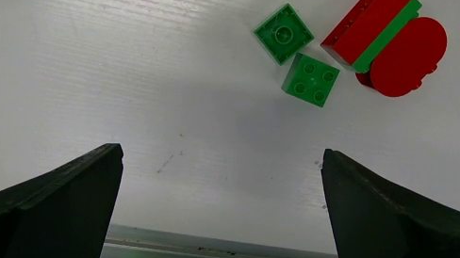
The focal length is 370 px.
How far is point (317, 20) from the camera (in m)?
0.285
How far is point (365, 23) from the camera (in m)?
0.257
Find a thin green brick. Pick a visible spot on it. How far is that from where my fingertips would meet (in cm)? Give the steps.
Where the fingertips would meet: at (219, 155), depth ~ 14.9 cm
Thin green brick: at (409, 12), depth ~ 25.7 cm
Forward = object depth - fingertip depth = 25.7 - 14.9 = 10.8 cm
Right of the fingertips ~ 12.8 cm
Down from the fingertips ~ -8.8 cm
Distance = sqrt(forward**2 + right**2 + down**2) = sqrt(10.8**2 + 12.8**2 + (-8.8)**2) = 18.9 cm
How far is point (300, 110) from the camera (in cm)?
30.1
